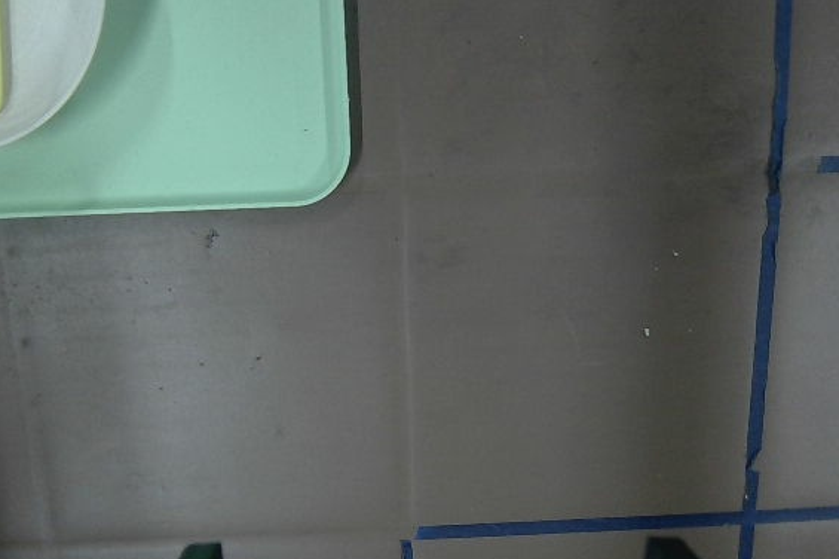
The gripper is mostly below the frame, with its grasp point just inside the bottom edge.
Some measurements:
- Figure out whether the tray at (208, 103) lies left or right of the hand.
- left
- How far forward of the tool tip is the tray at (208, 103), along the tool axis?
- 27.2 centimeters
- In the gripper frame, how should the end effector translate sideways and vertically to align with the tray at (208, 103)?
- left 11.7 centimeters; up 15.5 centimeters
